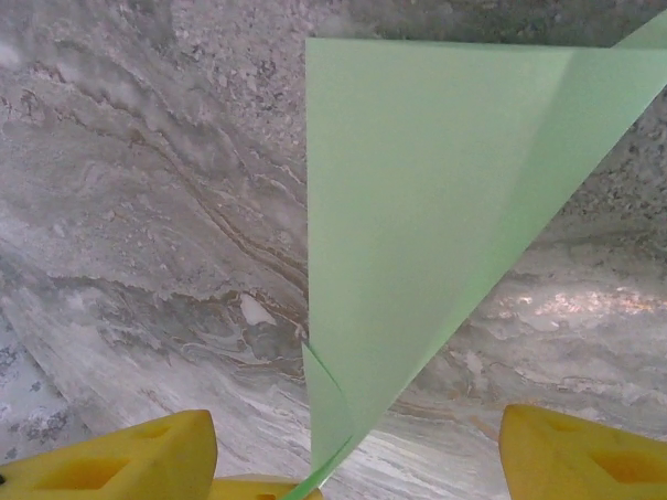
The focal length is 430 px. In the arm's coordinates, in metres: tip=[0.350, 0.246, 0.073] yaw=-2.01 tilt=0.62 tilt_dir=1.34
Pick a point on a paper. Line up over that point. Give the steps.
Paper: at (449, 148)
Going straight down, the gripper lands at: (460, 301)
Offset right in the image ~ -0.007 m
Offset up in the image ~ 0.048 m
Image right, in the arm's axes = (cos(yaw), sin(yaw)) = (cos(-2.01), sin(-2.01)) = (-0.425, -0.905)
Image up, in the arm's axes = (-sin(yaw), cos(yaw)) = (0.905, -0.425)
Move = offset right * image right + offset up * image up = -0.007 * (-0.425, -0.905) + 0.048 * (0.905, -0.425) = (0.046, -0.014) m
Goal = tip + move = (0.350, 0.246) + (0.046, -0.014) = (0.396, 0.232) m
Length of the move = sqrt(0.046**2 + (-0.014)**2) = 0.048 m
Already lined up (within 0.02 m)? 0.048 >= 0.02, so no
